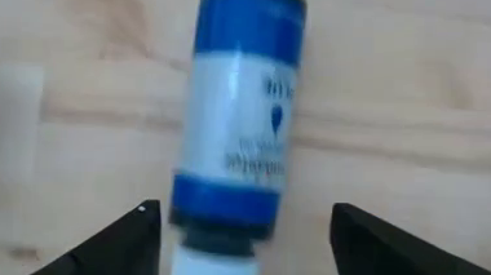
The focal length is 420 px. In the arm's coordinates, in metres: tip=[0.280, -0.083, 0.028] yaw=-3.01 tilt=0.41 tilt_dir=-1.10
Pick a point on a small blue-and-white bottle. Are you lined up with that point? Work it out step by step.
Small blue-and-white bottle: at (238, 134)
Where the gripper would land: (249, 219)
Gap right in the picture ~ -0.002 m
Gap up in the picture ~ 0.022 m
Picture right, in the arm's axes = (cos(yaw), sin(yaw)) = (cos(-3.01), sin(-3.01)) = (-0.991, -0.131)
Picture up, in the arm's axes = (-sin(yaw), cos(yaw)) = (0.131, -0.991)
Move = gap right * picture right + gap up * picture up = -0.002 * (-0.991, -0.131) + 0.022 * (0.131, -0.991) = (0.005, -0.022) m
Target = tip + move = (0.280, -0.083) + (0.005, -0.022) = (0.285, -0.105) m
Length of the move = sqrt(0.005**2 + (-0.022)**2) = 0.023 m
Lined up (within 0.02 m)? 0.023 >= 0.02, so no
